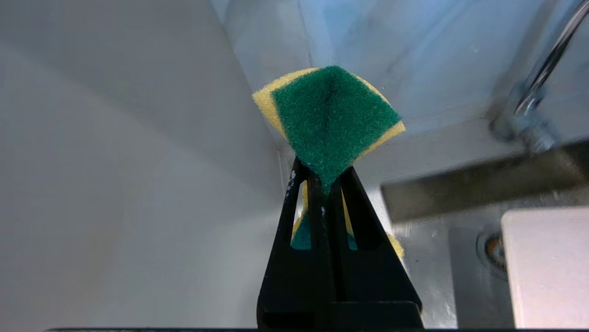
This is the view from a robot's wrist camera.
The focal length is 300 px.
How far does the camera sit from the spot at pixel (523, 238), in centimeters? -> I'd estimate 44.0cm.
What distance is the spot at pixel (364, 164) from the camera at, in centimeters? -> Roughly 59.8cm from the viewpoint.
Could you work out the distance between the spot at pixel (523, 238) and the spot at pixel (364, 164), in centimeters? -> I get 27.9cm.
